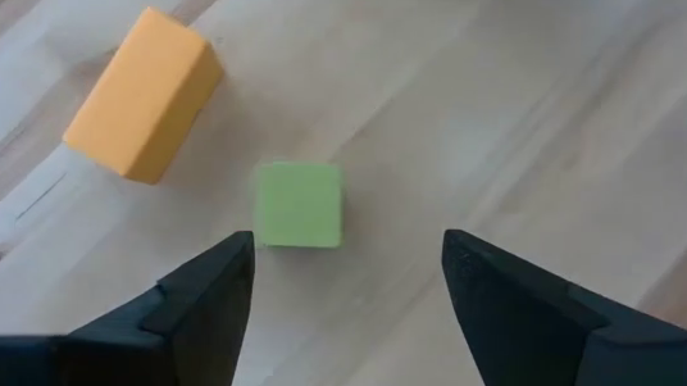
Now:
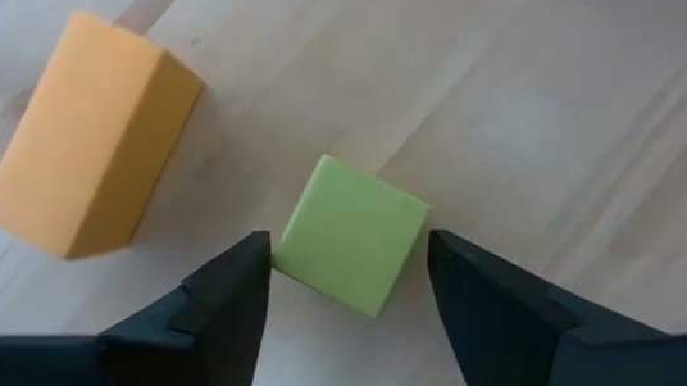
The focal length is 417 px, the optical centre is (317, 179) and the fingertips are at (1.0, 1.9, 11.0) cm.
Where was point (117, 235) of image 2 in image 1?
[155, 169]
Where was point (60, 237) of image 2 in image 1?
[123, 162]
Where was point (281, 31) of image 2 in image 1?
[284, 39]
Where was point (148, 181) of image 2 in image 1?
[179, 136]
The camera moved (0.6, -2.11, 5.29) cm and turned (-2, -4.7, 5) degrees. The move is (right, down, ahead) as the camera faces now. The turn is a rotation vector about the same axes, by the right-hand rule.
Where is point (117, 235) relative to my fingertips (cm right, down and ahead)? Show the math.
Same point in image 1: (155, 169)
Lens distortion: small
Corrected for the turn = (155, 169) rotated by (2, 4.7, -5) degrees = (192, 167)
Disparity in x = 192 − 117 = 75 px
Pixels from centre = 192 − 317 = -125 px
Depth = (focal length × move right − pixels from centre × move ahead) / disparity = (417 × 0.6 − (-125) × 5.29) / 75 = (250.2 − (-661.25)) / 75 = 911.45 / 75 = 12.2 cm
Right of the camera = (x − centre x) × depth / focal length = (117 − 317) × 12.2 / 417 = -5.9 cm
Down from the camera = (y − centre y) × depth / focal length = (235 − 179) × 12.2 / 417 = 1.6 cm
From the fingertips = (right, down, depth) − fingertips = (-5.9, 1.6, 12.2) − (1.0, 1.9, 11.0) = (-6.9, -0.3, 1.2) cm
If I closed now, would that point be between the fingertips? no
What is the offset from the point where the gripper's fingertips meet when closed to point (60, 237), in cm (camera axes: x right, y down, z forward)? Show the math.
Same point in image 1: (123, 162)
Lens distortion: small
Corrected for the turn = (123, 162) rotated by (2, 4.7, -5) degrees = (162, 163)
Disparity in x = 162 − 60 = 102 px
Pixels from centre = 162 − 317 = -155 px
Depth = (focal length × move right − pixels from centre × move ahead) / disparity = (417 × 0.6 − (-155) × 5.29) / 102 = (250.2 − (-819.95)) / 102 = 1070.15 / 102 = 10.5 cm
Right of the camera = (x − centre x) × depth / focal length = (60 − 317) × 10.5 / 417 = -6.5 cm
Down from the camera = (y − centre y) × depth / focal length = (237 − 179) × 10.5 / 417 = 1.5 cm
From the fingertips = (right, down, depth) − fingertips = (-6.5, 1.5, 10.5) − (1.0, 1.9, 11.0) = (-7.5, -0.4, -0.5) cm
If I closed now, would that point be between the fingertips? no
